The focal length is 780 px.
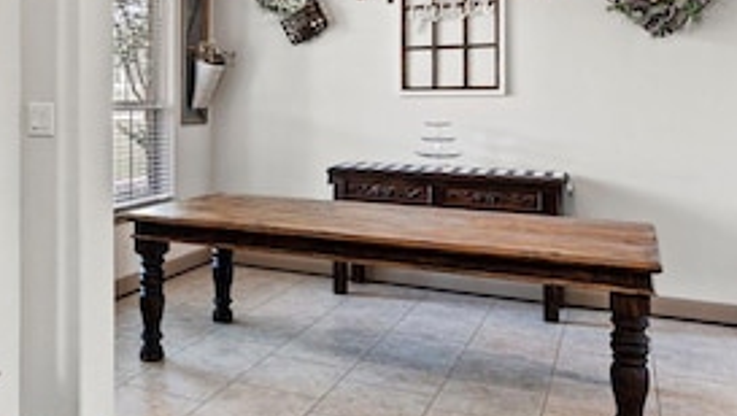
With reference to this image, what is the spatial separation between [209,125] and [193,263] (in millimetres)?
1056

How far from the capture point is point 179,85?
545 cm

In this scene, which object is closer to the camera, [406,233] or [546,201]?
[406,233]

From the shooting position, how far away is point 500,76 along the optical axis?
5.33m

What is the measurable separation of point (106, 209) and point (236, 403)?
1.16 m

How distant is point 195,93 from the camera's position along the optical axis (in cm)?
558

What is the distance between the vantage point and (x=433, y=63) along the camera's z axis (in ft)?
17.9

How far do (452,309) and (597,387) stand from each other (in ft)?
4.19

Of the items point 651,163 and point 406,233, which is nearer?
point 406,233

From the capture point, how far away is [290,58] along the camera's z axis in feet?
18.8

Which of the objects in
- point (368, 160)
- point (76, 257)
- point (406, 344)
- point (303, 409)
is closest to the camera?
point (76, 257)

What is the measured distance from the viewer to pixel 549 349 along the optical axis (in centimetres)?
449

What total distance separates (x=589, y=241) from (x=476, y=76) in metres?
2.16

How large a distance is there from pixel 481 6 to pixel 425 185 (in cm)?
124

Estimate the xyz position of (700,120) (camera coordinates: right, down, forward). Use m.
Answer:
(1.85, -0.54, 5.06)

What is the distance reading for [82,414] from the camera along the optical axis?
266 cm

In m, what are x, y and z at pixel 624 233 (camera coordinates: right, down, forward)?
(1.03, 0.08, 3.70)

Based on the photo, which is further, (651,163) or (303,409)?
(651,163)

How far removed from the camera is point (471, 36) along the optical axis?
5.34 m

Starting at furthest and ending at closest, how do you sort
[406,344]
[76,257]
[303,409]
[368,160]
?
[368,160] → [406,344] → [303,409] → [76,257]

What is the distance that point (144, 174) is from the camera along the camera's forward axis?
5292 millimetres

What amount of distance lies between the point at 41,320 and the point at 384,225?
1.65 metres

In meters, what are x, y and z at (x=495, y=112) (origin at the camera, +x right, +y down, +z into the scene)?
(0.78, -0.64, 5.39)
